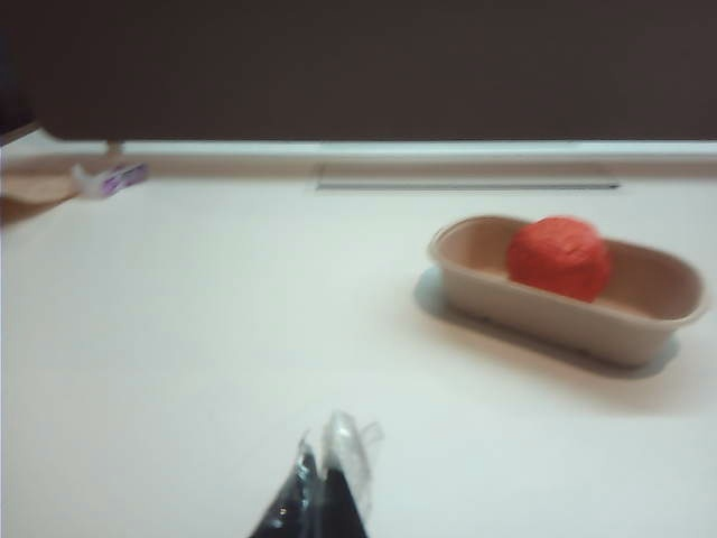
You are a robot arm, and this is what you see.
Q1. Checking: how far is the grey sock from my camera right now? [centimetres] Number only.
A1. Not visible.

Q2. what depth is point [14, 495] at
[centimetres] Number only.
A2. 26.5

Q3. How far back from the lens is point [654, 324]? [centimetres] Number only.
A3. 30.5

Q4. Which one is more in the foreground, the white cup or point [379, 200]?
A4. Not in the image.

